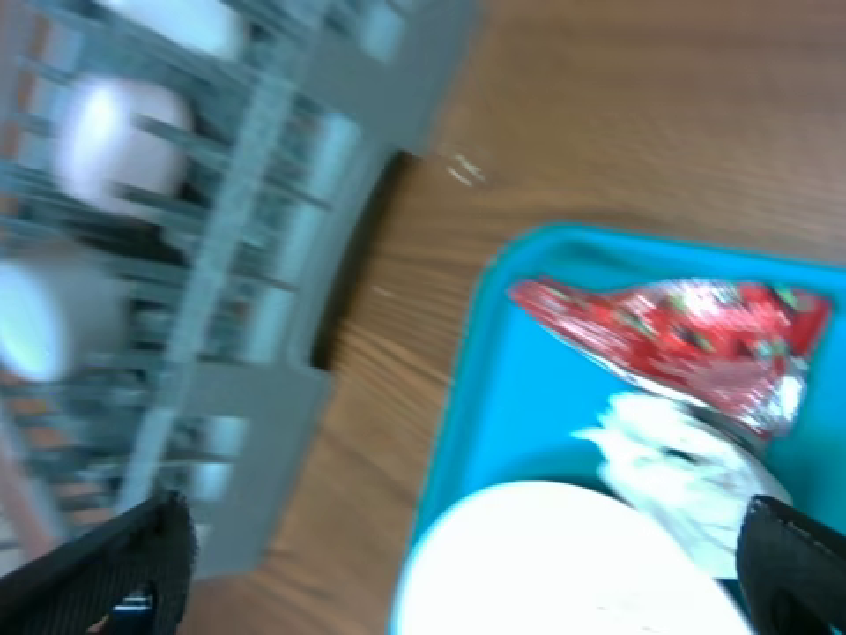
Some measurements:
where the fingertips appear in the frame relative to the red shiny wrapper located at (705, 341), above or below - below
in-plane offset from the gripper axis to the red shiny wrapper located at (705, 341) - 9.9 cm right / 3.6 cm down
